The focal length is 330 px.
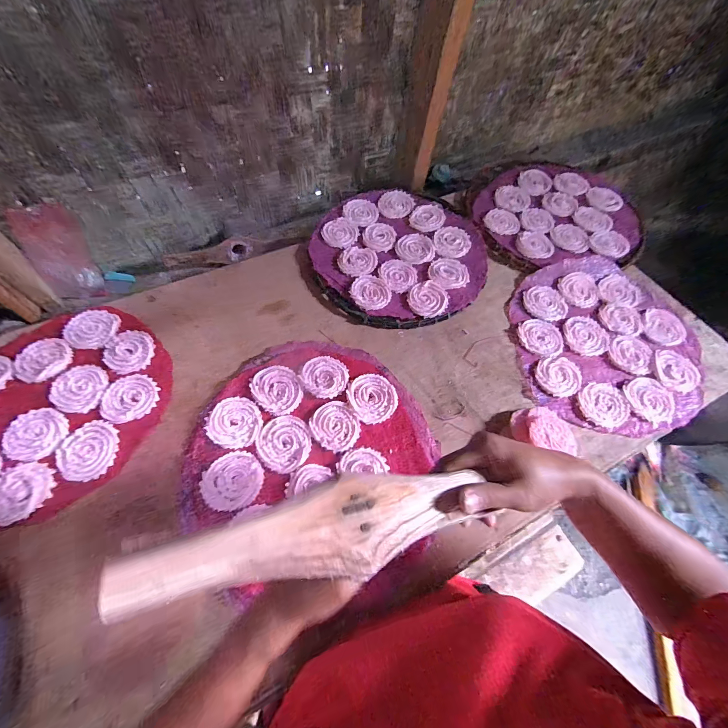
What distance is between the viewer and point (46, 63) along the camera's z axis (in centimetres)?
46.8

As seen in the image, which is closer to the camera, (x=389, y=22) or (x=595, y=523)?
(x=595, y=523)

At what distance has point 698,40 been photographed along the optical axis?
0.951m

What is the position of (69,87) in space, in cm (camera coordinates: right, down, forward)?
(-43.7, -41.0, 49.6)

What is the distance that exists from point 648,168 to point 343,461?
72.76 inches

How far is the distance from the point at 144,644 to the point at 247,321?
1.528 ft

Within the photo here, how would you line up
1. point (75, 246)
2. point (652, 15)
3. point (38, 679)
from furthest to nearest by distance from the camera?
point (652, 15) → point (75, 246) → point (38, 679)

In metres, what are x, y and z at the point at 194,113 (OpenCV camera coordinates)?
(-0.298, -0.441, 0.588)

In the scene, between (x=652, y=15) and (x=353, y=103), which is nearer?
(x=353, y=103)

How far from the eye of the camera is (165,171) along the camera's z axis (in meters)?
0.641

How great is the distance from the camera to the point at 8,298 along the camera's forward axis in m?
0.602

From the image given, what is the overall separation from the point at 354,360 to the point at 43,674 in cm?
52.0

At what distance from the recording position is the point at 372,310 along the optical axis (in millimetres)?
619

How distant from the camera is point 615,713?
204 millimetres

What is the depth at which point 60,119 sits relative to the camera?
52.0 centimetres

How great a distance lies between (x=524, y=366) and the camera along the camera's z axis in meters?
0.576

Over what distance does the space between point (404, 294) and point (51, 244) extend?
2.250 ft

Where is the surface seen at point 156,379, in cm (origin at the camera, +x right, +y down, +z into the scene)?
(-33.2, 2.4, 53.4)

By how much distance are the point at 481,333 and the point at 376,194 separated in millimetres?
413

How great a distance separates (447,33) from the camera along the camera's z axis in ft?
1.852

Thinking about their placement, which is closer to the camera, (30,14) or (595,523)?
(595,523)

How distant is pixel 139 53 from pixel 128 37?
19 mm

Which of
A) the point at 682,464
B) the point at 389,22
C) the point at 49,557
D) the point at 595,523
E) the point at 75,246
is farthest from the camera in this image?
the point at 682,464
